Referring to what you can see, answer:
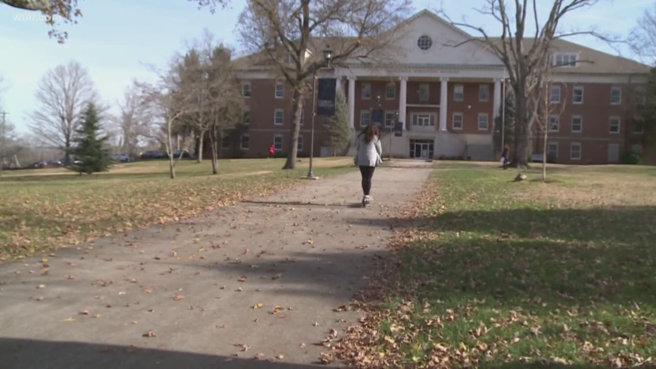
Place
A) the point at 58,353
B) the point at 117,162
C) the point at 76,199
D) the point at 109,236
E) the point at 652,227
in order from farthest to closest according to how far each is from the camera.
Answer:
1. the point at 117,162
2. the point at 76,199
3. the point at 652,227
4. the point at 109,236
5. the point at 58,353

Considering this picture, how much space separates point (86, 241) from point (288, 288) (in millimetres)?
4342

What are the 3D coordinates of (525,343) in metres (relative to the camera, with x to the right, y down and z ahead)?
(1.68, 1.35, 5.11)

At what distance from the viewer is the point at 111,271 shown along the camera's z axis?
770 cm

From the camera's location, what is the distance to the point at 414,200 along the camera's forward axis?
1659cm

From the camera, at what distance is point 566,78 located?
220 feet

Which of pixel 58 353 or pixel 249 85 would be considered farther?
pixel 249 85

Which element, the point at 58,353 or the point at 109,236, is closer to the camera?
the point at 58,353

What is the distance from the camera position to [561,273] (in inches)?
307

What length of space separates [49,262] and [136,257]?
1116 millimetres

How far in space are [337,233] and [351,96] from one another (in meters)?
55.4

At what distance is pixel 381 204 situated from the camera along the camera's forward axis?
15.1 metres

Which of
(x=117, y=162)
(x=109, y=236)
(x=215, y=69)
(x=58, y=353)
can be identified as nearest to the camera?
(x=58, y=353)

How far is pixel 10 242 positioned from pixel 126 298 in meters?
3.89

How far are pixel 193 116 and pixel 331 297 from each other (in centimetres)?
5175

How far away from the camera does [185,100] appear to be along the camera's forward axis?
159ft

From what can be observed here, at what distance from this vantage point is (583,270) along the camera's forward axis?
796cm

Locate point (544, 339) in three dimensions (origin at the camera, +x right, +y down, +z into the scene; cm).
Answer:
(187, 134, 521)

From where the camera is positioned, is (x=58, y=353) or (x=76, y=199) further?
(x=76, y=199)

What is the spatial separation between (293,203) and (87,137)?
46.4 m

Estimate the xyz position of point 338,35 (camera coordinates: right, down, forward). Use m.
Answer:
(0.62, -8.62, 34.75)

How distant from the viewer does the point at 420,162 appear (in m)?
47.8

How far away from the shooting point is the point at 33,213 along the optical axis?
1222cm
